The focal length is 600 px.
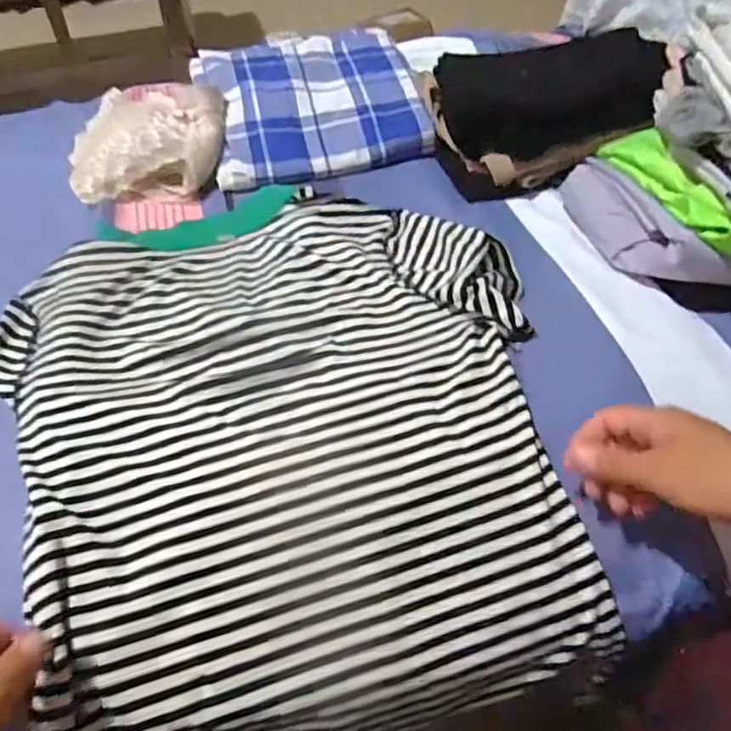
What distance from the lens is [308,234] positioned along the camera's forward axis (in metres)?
0.634

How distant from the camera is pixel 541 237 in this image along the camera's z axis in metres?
0.650

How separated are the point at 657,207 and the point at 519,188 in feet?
0.546

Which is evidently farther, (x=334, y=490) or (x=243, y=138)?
(x=243, y=138)

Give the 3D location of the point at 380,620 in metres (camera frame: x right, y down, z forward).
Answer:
(0.012, 0.198, 0.467)

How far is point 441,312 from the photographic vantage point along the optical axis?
566 mm

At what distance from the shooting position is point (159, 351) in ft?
1.800

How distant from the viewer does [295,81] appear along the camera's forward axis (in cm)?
78.1

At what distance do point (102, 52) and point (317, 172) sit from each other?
98.2 cm

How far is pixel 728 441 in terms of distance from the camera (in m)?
0.373

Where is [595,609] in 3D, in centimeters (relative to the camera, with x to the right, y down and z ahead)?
(16.8, 17.9, 44.1)

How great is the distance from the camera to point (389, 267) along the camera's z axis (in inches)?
24.31

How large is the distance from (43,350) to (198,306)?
0.141m

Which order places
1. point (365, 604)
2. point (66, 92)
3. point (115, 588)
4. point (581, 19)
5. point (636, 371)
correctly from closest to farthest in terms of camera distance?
1. point (115, 588)
2. point (365, 604)
3. point (636, 371)
4. point (581, 19)
5. point (66, 92)

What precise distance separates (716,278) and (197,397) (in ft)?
1.544

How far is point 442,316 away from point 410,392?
0.092 m

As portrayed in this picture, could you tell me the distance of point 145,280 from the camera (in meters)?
0.610

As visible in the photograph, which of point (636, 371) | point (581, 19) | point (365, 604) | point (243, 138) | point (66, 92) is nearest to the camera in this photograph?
point (365, 604)

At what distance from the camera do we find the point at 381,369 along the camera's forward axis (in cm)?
53.0

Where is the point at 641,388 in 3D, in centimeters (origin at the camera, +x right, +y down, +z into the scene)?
(24.1, 2.0, 52.6)

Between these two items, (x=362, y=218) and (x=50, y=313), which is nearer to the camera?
(x=50, y=313)

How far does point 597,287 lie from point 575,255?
0.053 m

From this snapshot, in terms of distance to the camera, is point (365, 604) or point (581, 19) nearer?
point (365, 604)
